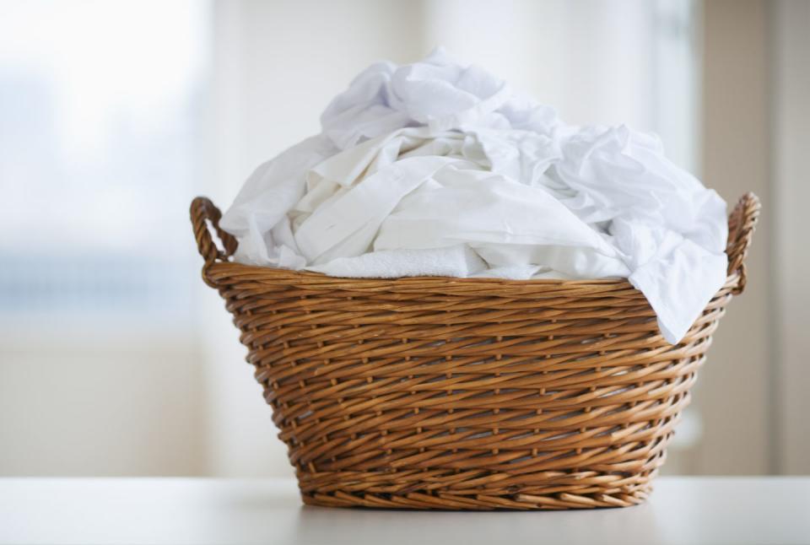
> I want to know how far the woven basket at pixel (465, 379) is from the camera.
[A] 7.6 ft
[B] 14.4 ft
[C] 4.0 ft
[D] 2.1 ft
[C]
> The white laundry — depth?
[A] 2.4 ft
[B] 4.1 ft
[B]
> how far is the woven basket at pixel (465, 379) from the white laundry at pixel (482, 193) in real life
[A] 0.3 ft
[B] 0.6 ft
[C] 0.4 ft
[B]
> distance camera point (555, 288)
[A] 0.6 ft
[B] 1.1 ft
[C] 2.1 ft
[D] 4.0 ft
[D]
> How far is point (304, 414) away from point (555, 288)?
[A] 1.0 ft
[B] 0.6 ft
[A]
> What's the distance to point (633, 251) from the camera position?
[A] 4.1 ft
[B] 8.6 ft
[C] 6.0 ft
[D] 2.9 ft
[A]
